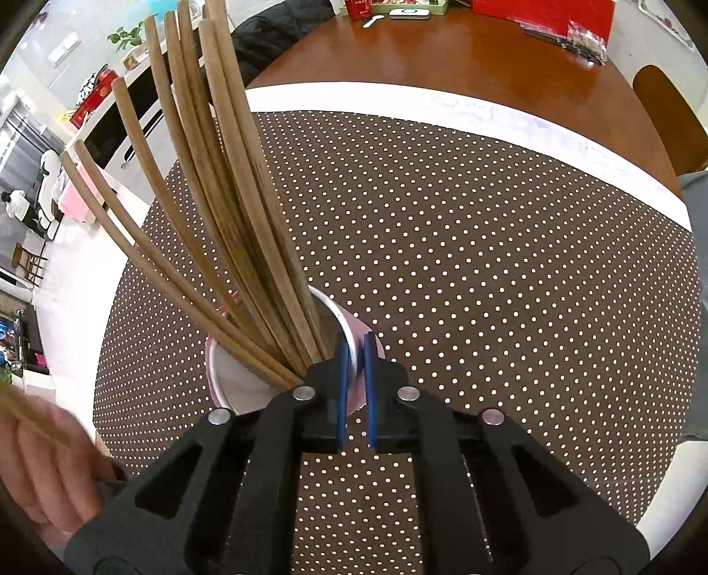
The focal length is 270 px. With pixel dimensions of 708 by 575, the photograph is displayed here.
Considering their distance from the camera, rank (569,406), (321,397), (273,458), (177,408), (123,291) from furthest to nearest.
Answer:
1. (123,291)
2. (177,408)
3. (569,406)
4. (321,397)
5. (273,458)

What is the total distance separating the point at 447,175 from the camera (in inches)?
9.37

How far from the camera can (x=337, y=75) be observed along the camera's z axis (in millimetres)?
346

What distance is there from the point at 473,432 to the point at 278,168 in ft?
0.99

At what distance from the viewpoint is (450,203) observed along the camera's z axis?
22.7cm

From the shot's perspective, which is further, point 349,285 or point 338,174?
point 338,174

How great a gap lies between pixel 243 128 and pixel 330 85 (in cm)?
35.3

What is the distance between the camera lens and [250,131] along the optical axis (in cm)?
7.0

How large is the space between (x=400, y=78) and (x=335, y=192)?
0.737 ft

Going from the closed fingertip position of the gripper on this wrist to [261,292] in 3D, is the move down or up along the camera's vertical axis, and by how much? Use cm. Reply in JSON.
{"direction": "up", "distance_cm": 2.9}

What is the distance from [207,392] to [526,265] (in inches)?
12.11

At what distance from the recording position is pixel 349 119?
0.29 metres

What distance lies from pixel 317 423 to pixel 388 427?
0.02 metres

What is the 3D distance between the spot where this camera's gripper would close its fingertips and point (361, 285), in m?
0.09

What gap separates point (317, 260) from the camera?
0.23 m

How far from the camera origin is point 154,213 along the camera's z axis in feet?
1.02

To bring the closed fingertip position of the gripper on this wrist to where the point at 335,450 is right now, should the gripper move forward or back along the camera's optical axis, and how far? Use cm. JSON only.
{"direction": "back", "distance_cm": 6.5}

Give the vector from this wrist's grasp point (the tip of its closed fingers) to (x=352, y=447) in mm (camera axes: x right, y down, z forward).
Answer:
(-4, 95, 47)

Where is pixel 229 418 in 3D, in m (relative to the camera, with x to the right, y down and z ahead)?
(-0.037, 0.042, 0.065)

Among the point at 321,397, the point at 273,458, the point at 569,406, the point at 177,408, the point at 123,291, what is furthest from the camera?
the point at 123,291

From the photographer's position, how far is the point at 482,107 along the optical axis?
0.862 ft

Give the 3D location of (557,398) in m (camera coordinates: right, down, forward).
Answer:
(0.158, 0.098, 0.153)

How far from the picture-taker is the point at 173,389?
21.8 cm

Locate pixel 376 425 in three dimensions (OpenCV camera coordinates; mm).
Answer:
(6, 44, 70)

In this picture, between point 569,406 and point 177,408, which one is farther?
point 177,408

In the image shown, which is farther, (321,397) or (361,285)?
(361,285)
